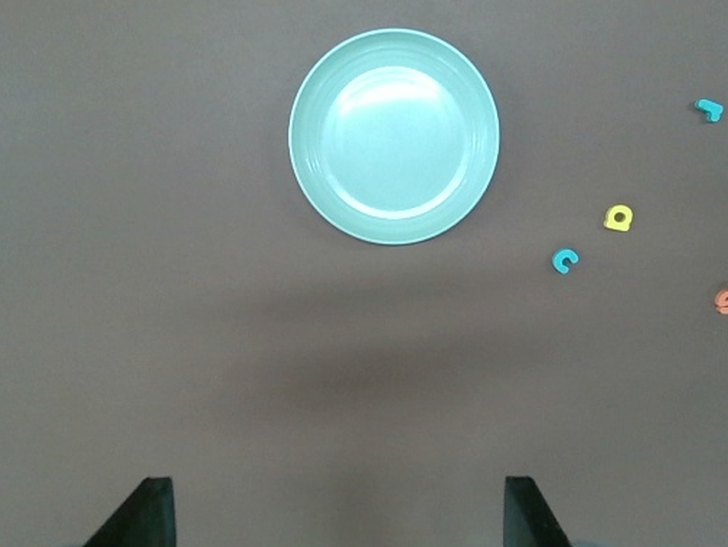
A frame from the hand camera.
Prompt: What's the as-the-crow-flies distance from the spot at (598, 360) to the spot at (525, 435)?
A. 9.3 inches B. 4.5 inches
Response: B. 4.5 inches

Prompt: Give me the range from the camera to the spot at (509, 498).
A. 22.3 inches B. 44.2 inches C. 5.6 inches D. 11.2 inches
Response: C. 5.6 inches

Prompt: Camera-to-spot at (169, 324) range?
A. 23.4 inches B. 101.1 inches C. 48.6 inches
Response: A. 23.4 inches

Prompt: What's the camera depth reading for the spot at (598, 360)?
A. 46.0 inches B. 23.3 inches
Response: B. 23.3 inches

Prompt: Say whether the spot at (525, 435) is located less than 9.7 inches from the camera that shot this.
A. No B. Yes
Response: A. No

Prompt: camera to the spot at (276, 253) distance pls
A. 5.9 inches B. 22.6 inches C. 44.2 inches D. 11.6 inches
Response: B. 22.6 inches

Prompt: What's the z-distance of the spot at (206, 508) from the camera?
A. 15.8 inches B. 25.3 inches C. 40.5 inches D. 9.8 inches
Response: B. 25.3 inches

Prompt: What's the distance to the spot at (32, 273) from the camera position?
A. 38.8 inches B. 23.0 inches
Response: B. 23.0 inches

